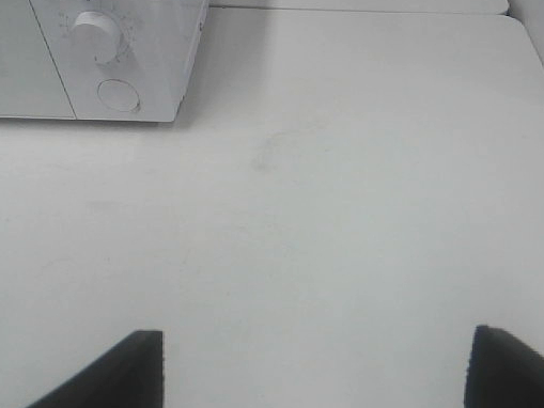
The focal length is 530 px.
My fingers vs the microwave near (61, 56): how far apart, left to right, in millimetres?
208 mm to the left.

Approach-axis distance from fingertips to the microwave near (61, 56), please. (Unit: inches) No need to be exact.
15 in.

